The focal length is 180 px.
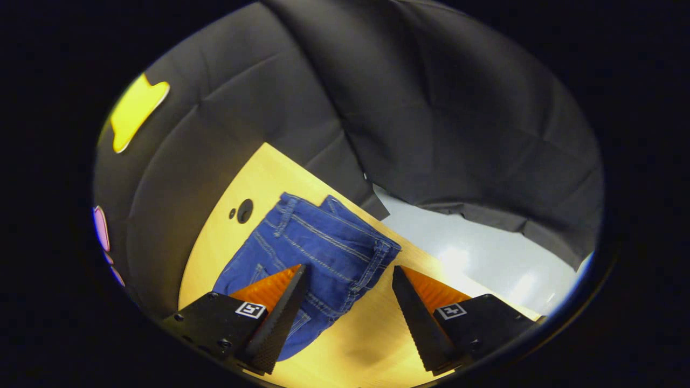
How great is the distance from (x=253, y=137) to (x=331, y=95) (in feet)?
0.791

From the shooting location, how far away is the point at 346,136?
1.756 feet

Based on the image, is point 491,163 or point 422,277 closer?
point 422,277

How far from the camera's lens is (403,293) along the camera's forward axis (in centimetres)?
10.3

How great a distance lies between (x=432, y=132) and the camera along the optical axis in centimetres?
36.4

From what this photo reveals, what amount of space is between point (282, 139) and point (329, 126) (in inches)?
6.09

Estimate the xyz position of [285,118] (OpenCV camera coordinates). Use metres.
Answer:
(-0.145, -0.217, 0.358)

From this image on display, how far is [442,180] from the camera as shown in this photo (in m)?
0.503

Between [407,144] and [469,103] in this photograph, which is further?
[407,144]

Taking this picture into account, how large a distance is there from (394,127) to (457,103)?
191 millimetres

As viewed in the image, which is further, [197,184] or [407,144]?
[407,144]

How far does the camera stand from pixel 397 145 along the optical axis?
1.532 ft

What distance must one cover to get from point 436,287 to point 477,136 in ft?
1.302

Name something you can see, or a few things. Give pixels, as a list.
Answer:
- table [259,172]
- waist [371,236]

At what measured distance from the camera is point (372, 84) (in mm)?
310

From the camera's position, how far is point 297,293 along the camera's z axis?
0.105 meters

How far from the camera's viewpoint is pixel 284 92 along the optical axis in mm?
309

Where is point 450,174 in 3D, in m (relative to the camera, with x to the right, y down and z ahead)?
(0.325, -0.084, 0.460)
